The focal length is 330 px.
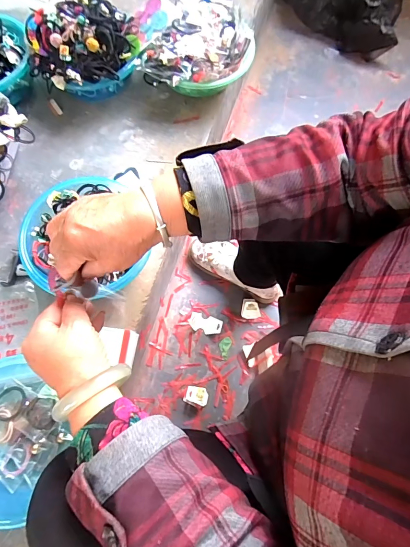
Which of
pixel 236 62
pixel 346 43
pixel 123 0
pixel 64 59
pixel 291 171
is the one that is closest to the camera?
pixel 291 171

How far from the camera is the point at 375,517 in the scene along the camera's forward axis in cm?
16.5

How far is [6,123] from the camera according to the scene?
23.75 inches

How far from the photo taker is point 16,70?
0.72 metres

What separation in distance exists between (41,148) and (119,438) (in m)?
0.67

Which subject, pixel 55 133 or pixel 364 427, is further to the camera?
pixel 55 133

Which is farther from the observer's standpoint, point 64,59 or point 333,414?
point 64,59

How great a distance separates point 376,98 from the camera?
3.416 feet

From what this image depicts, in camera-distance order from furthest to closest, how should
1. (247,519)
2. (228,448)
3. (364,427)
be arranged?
(228,448) > (247,519) > (364,427)

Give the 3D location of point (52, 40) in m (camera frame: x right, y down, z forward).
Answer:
(-0.282, -0.430, 0.625)

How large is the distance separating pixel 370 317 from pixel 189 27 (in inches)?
28.26

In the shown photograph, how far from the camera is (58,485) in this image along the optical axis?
0.28 m

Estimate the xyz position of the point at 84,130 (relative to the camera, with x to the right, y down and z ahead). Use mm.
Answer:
(-267, -314, 740)

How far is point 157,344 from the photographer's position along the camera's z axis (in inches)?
30.24

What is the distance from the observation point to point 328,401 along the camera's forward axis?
22.0 cm

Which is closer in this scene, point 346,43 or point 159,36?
point 159,36

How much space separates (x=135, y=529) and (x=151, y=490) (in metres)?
0.03

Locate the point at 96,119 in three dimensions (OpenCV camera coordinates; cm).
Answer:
(-24.3, -34.3, 75.2)

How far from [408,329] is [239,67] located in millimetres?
703

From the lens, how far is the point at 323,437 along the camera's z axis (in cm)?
20.9

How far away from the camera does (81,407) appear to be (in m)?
0.27

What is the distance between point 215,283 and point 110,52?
20.86 inches

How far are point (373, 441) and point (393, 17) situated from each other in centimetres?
135.2
